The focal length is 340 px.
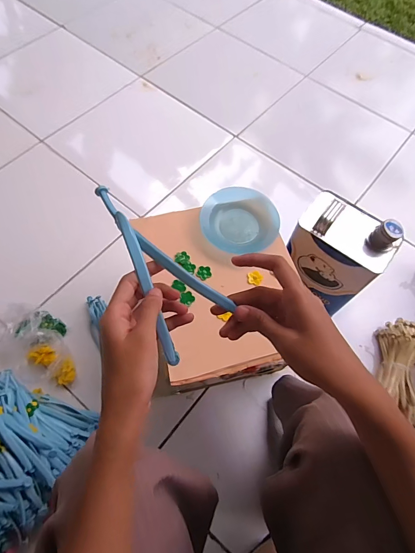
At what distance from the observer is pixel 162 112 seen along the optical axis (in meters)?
1.08

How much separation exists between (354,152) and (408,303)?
4.409ft

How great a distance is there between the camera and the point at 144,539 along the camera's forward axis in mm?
282

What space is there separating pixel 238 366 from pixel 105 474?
0.26m

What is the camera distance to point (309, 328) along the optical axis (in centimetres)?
25.9

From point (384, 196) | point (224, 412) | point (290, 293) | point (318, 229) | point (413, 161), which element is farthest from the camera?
point (384, 196)

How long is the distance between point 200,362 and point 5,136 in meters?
1.09

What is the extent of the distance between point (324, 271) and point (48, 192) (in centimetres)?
75.4

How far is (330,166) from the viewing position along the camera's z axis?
6.880ft

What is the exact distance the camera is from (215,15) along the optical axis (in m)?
1.26

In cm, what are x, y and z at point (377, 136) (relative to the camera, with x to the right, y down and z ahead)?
(90.2, -74.1, 179.2)

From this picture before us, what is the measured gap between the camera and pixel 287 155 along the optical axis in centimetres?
222.2

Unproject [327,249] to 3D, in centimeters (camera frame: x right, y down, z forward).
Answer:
(20.8, -4.6, 58.9)

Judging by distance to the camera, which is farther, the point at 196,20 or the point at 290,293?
the point at 196,20

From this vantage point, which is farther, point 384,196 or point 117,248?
point 384,196

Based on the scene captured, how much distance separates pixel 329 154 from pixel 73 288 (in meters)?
1.86

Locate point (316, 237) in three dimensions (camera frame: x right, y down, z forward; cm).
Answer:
(19.0, -6.8, 59.0)

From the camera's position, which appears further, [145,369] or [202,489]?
[202,489]

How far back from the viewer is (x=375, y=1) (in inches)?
66.97

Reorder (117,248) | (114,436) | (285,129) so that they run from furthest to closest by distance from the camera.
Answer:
(285,129) → (117,248) → (114,436)

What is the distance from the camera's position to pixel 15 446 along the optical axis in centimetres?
53.3

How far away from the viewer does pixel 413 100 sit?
4.196ft

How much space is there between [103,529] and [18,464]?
0.39 m
